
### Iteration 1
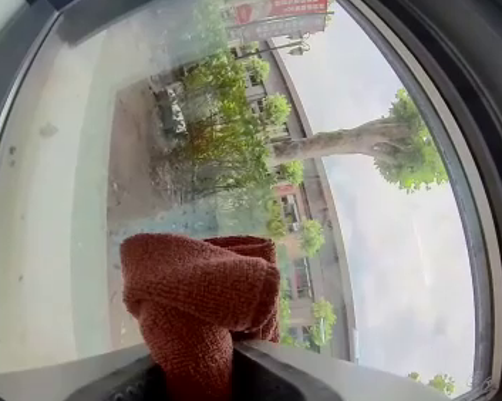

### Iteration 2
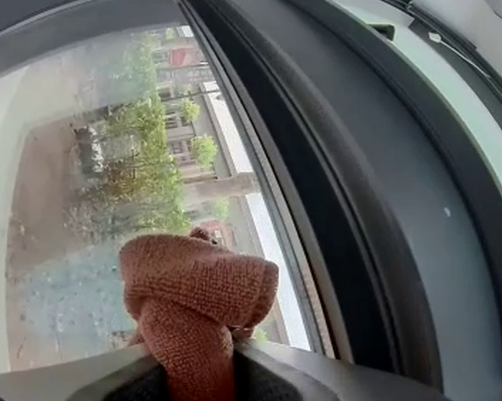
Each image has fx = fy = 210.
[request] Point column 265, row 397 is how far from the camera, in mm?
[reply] 62 mm
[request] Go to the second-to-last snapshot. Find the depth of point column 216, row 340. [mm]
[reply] 71 mm
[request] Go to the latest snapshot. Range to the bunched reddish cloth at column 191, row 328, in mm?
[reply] 71 mm
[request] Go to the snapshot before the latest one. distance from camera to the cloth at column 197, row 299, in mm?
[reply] 72 mm
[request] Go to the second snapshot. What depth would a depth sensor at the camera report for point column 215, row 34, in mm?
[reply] 225 mm
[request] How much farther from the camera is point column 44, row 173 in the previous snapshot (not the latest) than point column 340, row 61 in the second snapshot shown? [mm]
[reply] 262 mm
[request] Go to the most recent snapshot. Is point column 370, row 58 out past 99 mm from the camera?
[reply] yes
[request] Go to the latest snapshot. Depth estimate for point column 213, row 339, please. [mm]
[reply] 72 mm
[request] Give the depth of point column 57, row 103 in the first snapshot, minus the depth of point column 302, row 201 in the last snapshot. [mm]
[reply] 334 mm
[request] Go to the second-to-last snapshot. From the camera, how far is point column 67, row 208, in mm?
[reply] 466 mm
